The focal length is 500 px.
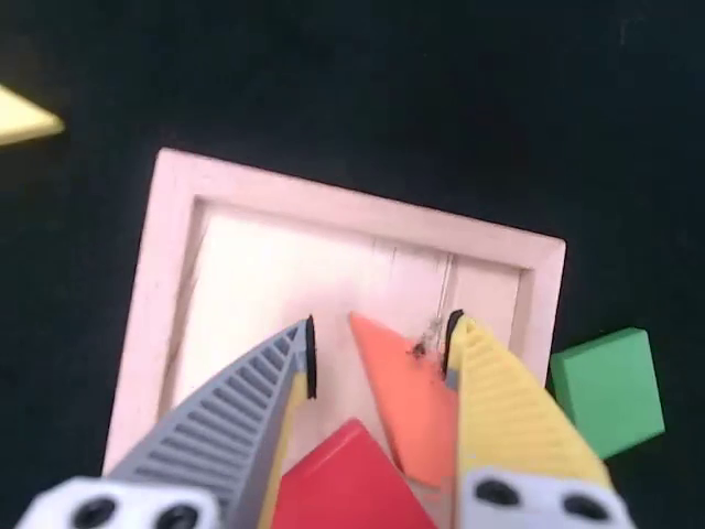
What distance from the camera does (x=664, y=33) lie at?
0.188 m

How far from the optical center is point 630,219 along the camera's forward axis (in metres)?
0.181

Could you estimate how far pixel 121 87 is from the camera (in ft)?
0.428

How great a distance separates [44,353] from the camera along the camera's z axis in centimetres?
12.4

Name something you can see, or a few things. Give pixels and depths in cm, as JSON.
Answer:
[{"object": "square wooden tray", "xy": [364, 205], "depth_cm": 14.5}, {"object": "red triangle", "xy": [347, 485], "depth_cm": 13.9}, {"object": "green square", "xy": [606, 386], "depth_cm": 16.5}]

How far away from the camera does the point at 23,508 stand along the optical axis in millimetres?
122

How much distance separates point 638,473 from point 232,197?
0.563ft

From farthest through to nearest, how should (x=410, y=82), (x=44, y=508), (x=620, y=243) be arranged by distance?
(x=620, y=243), (x=410, y=82), (x=44, y=508)

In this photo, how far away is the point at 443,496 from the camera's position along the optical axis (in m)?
0.154

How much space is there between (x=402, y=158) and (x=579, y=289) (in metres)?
0.078

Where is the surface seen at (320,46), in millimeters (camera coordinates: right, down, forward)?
(-6, -62, 147)

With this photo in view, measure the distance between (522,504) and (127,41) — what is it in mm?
136

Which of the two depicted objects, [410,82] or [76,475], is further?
[410,82]

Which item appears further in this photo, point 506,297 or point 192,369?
point 506,297

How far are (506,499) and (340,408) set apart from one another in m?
0.074

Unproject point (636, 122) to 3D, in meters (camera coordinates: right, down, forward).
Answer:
(0.107, -0.049, 0.182)

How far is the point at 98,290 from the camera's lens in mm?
128

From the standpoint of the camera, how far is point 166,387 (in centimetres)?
13.1
